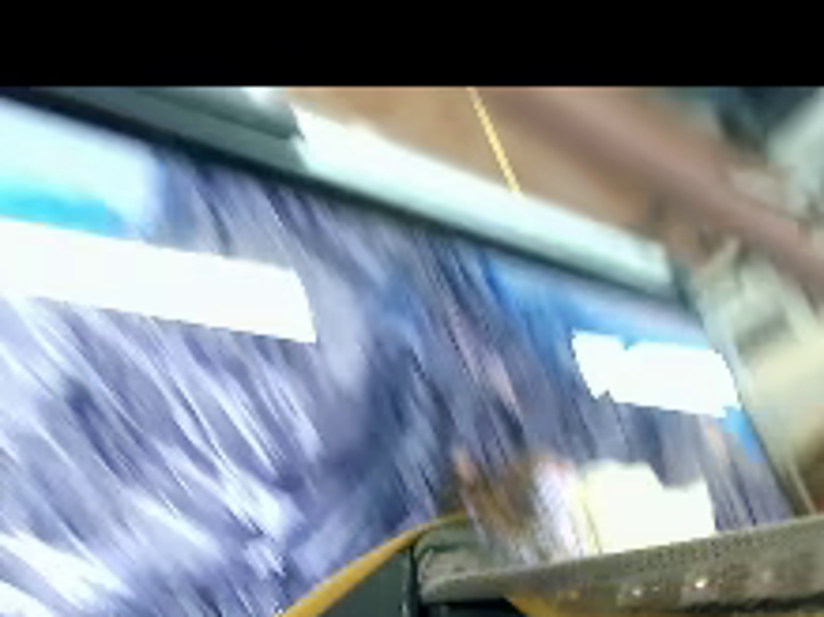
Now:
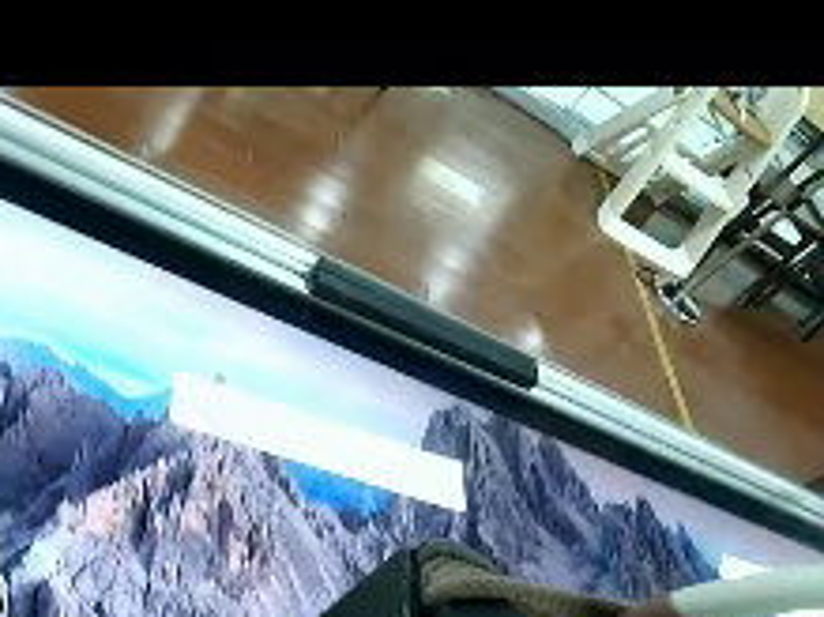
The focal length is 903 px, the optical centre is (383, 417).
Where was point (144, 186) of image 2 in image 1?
out of view
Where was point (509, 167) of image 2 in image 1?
out of view
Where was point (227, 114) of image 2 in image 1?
out of view
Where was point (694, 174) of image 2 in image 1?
out of view
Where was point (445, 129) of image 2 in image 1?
out of view
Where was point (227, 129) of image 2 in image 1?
out of view
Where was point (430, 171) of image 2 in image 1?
out of view
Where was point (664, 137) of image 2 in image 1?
out of view
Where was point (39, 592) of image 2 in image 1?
on the gripper
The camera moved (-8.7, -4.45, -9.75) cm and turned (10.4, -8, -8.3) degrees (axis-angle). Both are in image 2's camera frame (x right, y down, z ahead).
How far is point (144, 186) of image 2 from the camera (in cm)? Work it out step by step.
In image 1: out of view, so can't triangulate
Depth ≈ 82.5 cm
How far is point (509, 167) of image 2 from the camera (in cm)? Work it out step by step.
In image 1: out of view, so can't triangulate
Depth ≈ 301.9 cm
